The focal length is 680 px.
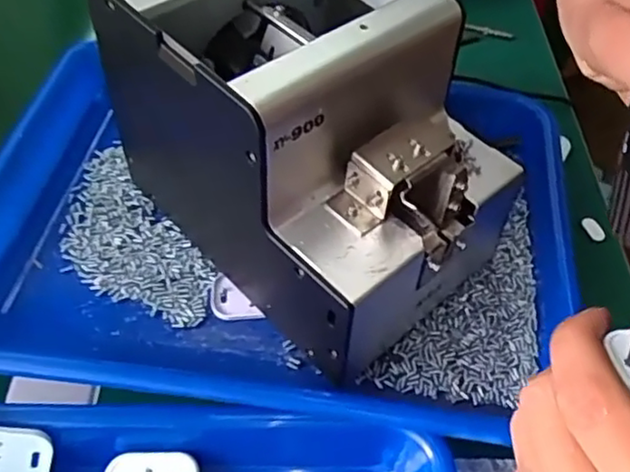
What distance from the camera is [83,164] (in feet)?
1.38

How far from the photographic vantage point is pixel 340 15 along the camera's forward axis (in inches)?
14.77

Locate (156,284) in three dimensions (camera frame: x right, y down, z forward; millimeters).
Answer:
(-85, 26, 376)

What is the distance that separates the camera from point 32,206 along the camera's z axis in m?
0.40

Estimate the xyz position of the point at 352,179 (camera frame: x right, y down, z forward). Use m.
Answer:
(0.017, -0.026, 0.307)

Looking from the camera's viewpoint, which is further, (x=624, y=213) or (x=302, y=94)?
(x=302, y=94)

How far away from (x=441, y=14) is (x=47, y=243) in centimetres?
24.7

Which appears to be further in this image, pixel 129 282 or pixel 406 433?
pixel 129 282

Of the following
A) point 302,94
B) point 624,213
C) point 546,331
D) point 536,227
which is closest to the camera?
point 624,213

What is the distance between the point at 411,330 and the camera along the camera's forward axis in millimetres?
362

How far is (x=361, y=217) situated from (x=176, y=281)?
12.3 centimetres

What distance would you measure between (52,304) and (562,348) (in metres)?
0.27

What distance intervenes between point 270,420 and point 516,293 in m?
0.16

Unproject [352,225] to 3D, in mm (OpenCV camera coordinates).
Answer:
(17, -5, 306)

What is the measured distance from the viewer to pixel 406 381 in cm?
34.6

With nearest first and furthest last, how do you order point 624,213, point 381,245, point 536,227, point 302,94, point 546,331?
point 624,213 < point 302,94 < point 381,245 < point 546,331 < point 536,227

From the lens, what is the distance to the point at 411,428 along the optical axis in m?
0.31

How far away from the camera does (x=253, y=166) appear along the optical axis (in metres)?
0.28

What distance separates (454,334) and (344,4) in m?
0.19

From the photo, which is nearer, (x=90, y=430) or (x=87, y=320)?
(x=90, y=430)

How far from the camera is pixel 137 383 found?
31.5cm

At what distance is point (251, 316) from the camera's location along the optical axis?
366 millimetres

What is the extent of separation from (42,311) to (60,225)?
57 mm
